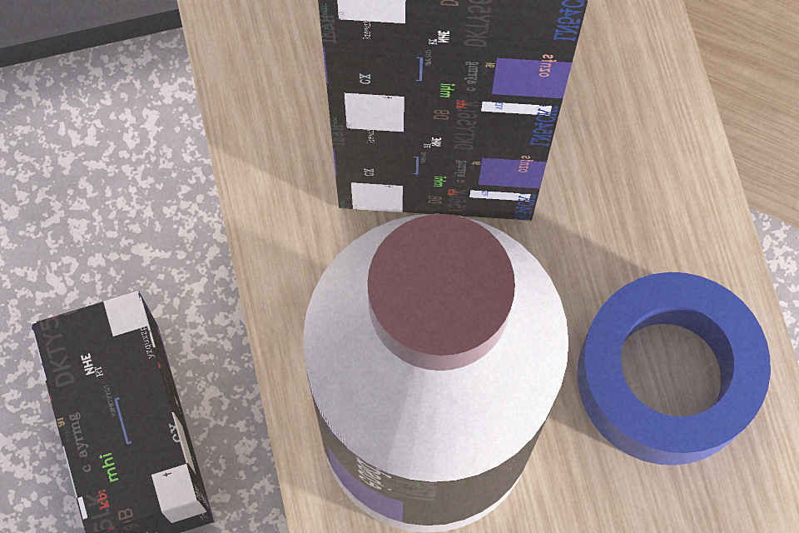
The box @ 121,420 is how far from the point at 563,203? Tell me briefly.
It comes to 40.7 centimetres.
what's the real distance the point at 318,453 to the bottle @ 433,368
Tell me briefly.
The distance is about 13.8 centimetres.
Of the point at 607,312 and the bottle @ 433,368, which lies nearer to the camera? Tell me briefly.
The bottle @ 433,368 is nearer the lens.
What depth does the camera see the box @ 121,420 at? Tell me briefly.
82.4 centimetres, roughly.
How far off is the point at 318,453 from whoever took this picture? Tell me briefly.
I'd estimate 45.8 centimetres.
